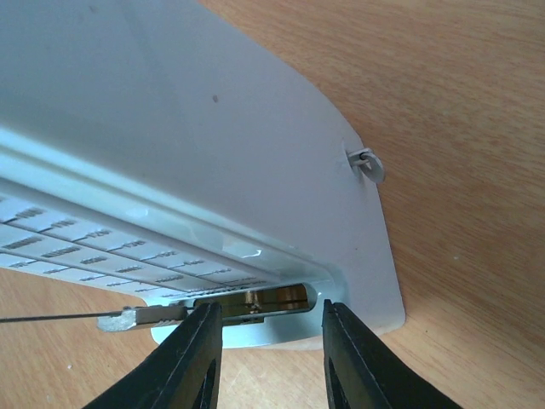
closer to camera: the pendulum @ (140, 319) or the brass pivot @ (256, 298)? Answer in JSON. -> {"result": "pendulum"}
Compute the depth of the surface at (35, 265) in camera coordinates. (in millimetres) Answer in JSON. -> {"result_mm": 70}
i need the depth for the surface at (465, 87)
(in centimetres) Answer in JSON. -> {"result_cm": 15.7}
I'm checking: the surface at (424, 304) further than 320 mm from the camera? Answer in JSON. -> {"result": false}
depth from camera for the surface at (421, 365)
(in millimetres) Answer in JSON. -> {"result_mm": 141}
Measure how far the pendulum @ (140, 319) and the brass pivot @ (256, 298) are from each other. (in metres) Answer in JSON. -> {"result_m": 0.038}
